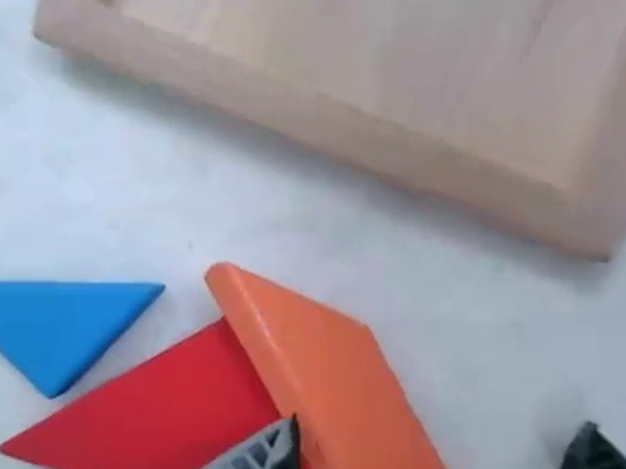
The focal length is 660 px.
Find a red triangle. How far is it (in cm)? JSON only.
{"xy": [148, 418], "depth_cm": 14.5}
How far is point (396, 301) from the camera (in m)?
0.142
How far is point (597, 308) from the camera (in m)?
0.139
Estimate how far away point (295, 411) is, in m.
0.123
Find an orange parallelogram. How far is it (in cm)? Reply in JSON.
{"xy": [332, 390], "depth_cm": 12.8}
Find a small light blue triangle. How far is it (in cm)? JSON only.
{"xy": [54, 326], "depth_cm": 14.5}
